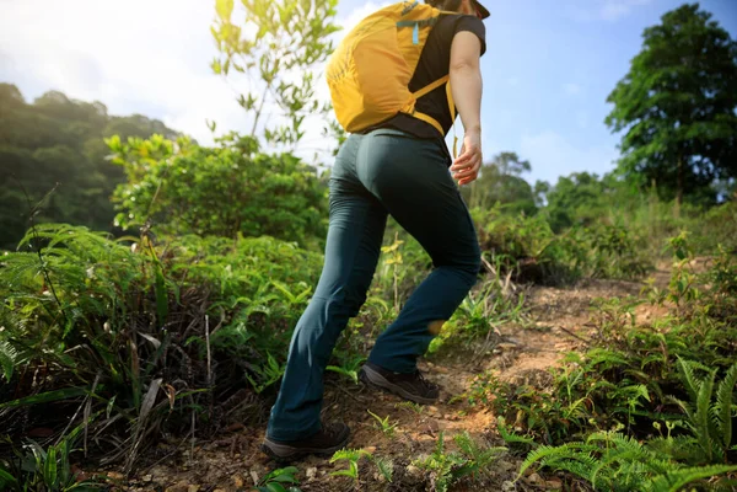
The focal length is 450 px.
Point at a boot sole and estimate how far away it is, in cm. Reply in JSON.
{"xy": [299, 452], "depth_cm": 125.8}
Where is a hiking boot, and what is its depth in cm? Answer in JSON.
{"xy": [308, 444], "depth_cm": 126.4}
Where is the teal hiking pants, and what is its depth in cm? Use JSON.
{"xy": [355, 260], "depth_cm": 136.8}
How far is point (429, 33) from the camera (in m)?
1.351
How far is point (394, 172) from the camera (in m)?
1.260
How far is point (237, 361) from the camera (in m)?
1.611
